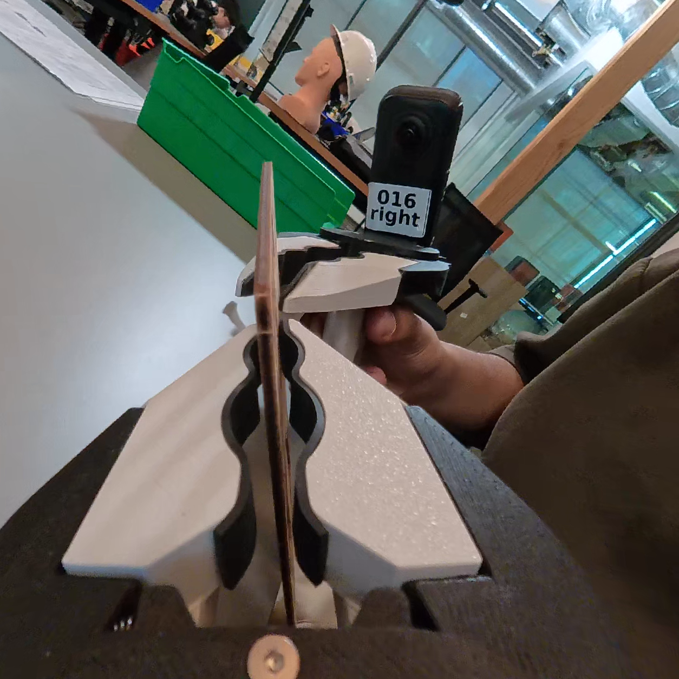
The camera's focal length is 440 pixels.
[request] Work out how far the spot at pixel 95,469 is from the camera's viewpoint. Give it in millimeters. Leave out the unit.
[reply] 73
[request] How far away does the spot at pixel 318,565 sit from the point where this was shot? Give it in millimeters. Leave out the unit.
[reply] 73
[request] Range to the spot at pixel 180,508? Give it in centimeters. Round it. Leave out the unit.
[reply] 7
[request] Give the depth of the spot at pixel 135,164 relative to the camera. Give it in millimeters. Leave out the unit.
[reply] 451
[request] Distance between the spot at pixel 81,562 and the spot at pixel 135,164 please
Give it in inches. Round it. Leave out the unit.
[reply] 19
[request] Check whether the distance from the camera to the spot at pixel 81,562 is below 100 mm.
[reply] yes
